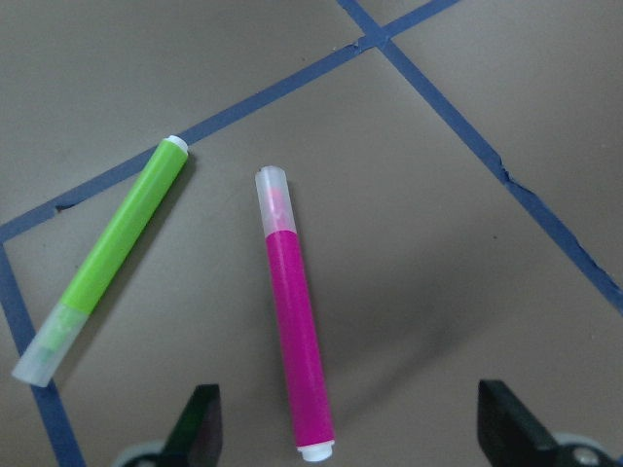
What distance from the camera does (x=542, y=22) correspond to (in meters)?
0.266

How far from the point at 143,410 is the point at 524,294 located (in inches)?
7.06

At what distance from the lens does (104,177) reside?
24.3cm

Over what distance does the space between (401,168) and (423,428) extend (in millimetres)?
124

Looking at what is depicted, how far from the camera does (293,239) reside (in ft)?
0.700

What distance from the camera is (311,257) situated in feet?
0.725

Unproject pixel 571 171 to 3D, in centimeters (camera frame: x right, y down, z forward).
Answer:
(13.1, -3.2, 23.0)

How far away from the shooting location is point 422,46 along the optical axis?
264 mm

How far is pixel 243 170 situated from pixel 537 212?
150 millimetres

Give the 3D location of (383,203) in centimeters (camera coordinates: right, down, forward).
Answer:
(3.5, -1.5, 22.9)

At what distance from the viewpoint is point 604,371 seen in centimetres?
19.5

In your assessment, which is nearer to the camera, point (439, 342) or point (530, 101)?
point (439, 342)

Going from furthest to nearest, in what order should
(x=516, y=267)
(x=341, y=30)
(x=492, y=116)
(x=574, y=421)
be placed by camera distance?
(x=341, y=30), (x=492, y=116), (x=516, y=267), (x=574, y=421)

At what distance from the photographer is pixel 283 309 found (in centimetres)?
20.1

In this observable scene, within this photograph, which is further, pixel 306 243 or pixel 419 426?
pixel 306 243

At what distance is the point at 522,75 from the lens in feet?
0.830

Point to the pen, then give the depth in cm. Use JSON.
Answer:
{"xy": [297, 360], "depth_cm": 19.2}

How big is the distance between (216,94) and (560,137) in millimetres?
189
